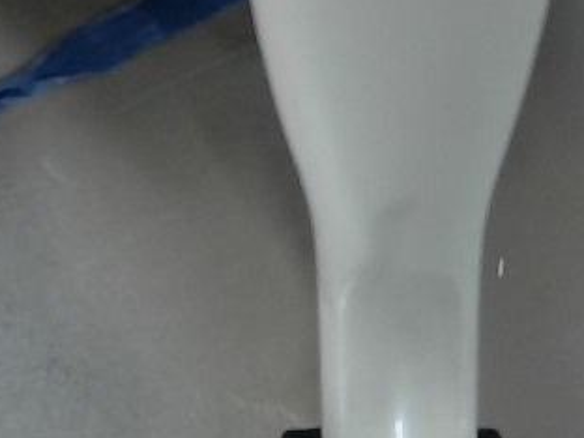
How far back from the lens is pixel (377,315)? Report lengths in cm.
about 12.9 cm
Who's closer to the camera, pixel (394,210) or pixel (568,152)?
pixel (394,210)
Which one's further back, pixel (513,298) or pixel (371,437)?
pixel (513,298)
What is the depth value of pixel (10,394)? Report lengths in cm.
about 18.1 cm
How far into the scene is pixel (45,274), counting from the camera? Report lengths in cm.
about 17.5 cm
Using depth, how far is pixel (513,298) from pixel (394,210)? Report lengths in cm.
about 10.3 cm
Calculate the distance from pixel (377,315) to pixel (10,394). Report lengths in cm.
about 9.0 cm
